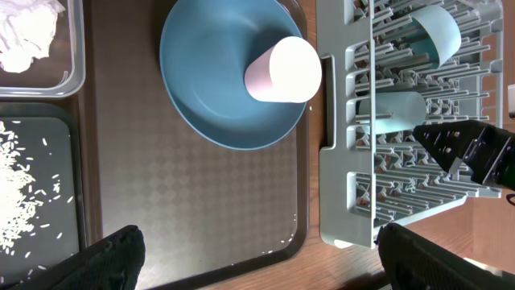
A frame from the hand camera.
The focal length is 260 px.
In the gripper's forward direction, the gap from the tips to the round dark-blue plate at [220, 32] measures 304 mm.
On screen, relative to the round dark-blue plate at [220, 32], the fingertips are lower.
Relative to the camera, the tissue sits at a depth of 216 mm.
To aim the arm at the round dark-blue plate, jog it 51 mm to the left and 54 mm up.
